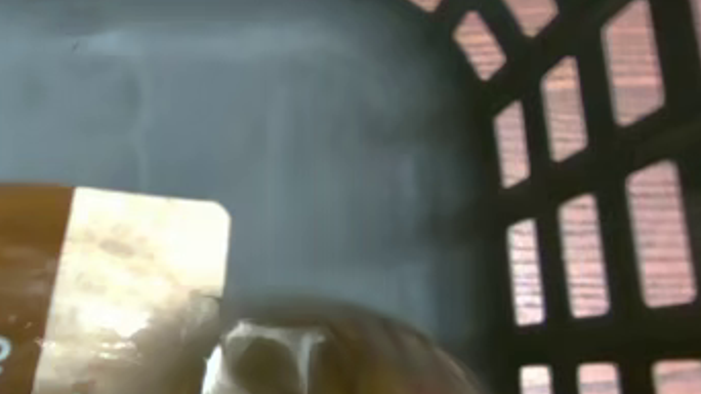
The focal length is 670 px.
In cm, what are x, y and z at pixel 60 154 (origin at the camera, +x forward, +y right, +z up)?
(18.4, -8.3, 1.2)

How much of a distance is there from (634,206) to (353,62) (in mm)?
94

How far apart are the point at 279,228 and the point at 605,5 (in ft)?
0.312

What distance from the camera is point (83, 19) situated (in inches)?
7.58

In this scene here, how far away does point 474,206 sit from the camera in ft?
0.632

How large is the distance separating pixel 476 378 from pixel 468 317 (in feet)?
0.055

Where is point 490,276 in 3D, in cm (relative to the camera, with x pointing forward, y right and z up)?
(18.6, 3.7, -2.2)

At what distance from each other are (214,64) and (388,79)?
0.052m

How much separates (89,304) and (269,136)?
7.0 centimetres

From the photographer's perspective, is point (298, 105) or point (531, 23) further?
point (298, 105)

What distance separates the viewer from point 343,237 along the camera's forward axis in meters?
0.191

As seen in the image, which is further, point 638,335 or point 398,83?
point 398,83

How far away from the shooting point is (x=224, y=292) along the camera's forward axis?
18.0 cm

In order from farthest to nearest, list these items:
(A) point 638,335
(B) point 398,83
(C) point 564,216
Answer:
1. (B) point 398,83
2. (C) point 564,216
3. (A) point 638,335

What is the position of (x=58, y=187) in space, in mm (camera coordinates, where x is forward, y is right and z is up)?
(179, -82, 3)

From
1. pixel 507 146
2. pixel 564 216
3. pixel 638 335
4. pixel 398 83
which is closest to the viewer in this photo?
pixel 638 335

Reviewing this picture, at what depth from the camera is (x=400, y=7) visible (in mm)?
196

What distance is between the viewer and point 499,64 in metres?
0.183

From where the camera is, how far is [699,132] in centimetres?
12.6

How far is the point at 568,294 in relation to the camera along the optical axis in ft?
0.519

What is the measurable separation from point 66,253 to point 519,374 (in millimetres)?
121

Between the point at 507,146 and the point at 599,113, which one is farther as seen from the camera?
the point at 507,146

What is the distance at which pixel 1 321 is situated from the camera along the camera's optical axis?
0.494 ft
